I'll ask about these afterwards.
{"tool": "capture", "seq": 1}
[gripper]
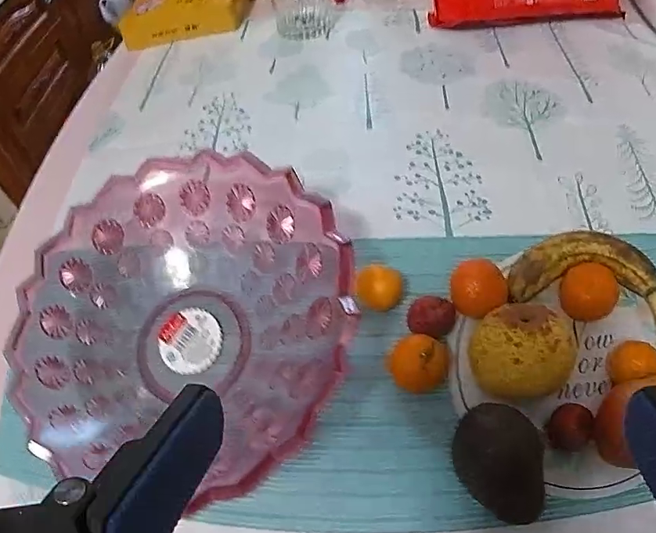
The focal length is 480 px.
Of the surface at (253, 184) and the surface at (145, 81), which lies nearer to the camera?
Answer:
surface at (253, 184)
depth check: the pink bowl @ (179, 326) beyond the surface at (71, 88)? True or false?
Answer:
False.
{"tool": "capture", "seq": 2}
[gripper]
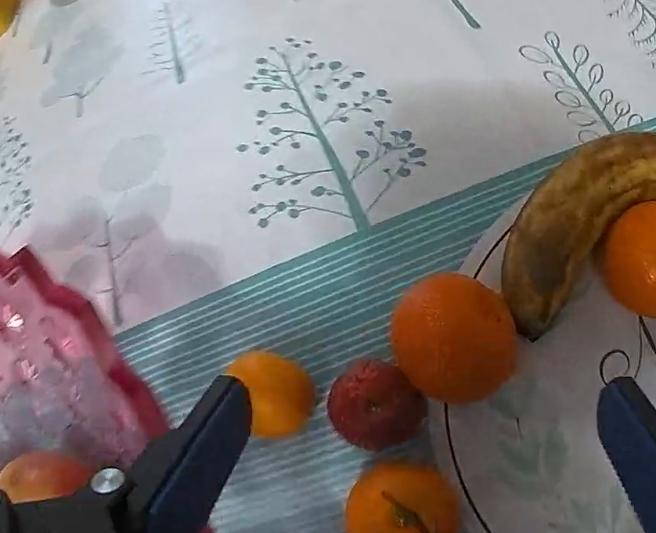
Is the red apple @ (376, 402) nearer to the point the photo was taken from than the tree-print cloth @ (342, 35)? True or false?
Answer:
True.
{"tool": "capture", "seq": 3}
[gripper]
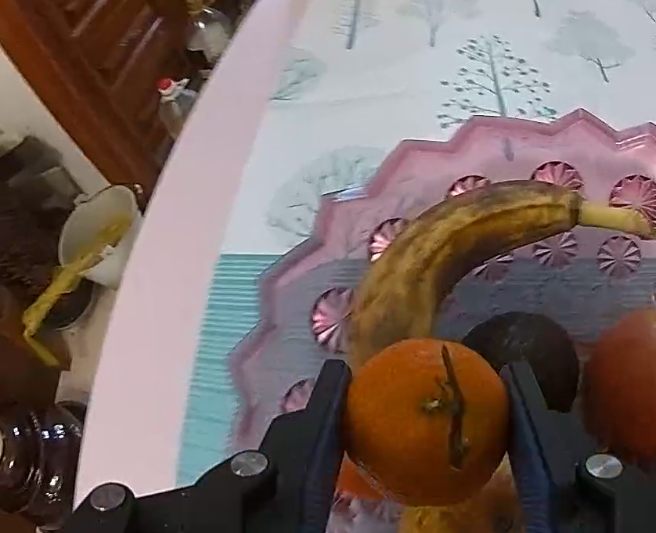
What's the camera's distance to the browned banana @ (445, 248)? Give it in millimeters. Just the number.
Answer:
186
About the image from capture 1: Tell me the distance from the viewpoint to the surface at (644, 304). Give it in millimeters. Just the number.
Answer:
331
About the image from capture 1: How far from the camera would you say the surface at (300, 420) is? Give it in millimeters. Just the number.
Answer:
261
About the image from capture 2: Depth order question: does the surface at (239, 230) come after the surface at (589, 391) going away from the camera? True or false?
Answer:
True.
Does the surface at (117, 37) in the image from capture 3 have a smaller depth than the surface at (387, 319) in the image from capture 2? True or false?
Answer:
False.
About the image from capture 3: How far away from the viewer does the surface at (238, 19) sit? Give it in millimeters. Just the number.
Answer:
1561
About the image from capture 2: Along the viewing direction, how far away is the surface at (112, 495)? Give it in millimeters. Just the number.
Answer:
75
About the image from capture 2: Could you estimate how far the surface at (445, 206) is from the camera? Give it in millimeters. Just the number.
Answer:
203
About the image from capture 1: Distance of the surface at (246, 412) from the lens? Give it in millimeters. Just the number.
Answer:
316
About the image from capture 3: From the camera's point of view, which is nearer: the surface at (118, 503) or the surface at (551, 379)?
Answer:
surface at (118, 503)
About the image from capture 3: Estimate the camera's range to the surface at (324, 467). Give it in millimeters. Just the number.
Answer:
90
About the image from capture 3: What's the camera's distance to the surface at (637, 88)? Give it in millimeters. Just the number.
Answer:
287
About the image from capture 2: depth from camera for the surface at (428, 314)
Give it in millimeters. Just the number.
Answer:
151
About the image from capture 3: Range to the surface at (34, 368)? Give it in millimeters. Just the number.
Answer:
1059
